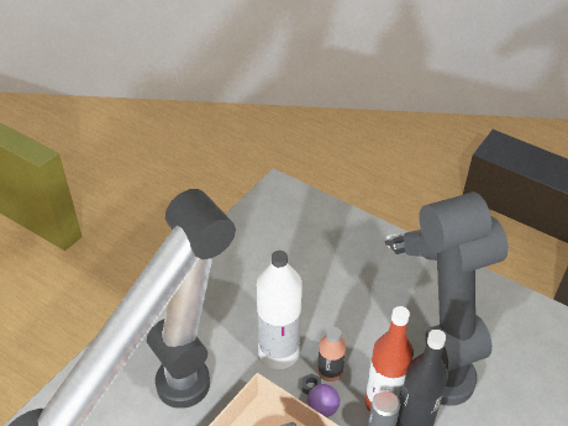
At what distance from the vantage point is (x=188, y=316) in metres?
1.355

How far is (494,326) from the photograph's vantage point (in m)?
1.653

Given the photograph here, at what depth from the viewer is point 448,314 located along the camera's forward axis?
4.565 feet

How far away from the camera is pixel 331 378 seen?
1.542 meters

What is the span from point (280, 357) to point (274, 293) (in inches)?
7.97

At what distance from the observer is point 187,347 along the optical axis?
139.6cm

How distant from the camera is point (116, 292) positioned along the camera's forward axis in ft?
9.513

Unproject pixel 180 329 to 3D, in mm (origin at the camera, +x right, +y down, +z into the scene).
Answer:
(-188, 213, 1372)

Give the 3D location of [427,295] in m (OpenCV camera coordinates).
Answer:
(0.334, 0.192, 1.714)

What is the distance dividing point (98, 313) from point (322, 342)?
1.548m

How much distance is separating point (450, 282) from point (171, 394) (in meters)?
0.595

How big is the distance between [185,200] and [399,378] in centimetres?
52.3

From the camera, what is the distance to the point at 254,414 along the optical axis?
4.903 feet

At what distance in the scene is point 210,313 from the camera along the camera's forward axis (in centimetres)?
167.7

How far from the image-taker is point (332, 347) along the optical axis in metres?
1.479

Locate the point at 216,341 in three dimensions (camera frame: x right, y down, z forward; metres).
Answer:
(-0.146, 0.279, 1.623)
